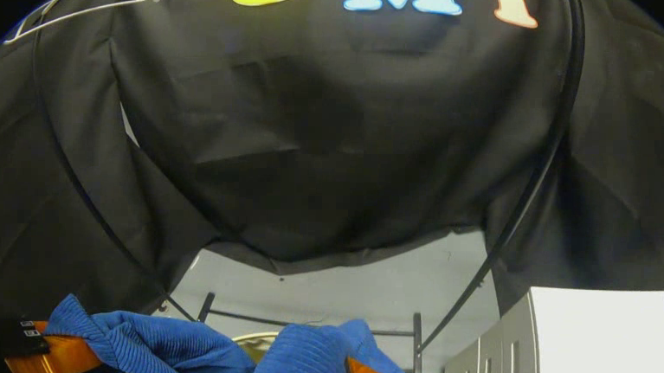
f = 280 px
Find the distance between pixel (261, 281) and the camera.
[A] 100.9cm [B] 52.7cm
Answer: A
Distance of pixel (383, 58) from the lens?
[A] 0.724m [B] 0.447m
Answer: A
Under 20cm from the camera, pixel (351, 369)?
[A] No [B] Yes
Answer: B
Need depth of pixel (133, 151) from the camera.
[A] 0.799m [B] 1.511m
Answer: A
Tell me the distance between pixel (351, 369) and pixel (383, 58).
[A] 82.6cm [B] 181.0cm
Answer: A
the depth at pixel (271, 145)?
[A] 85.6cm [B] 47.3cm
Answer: A
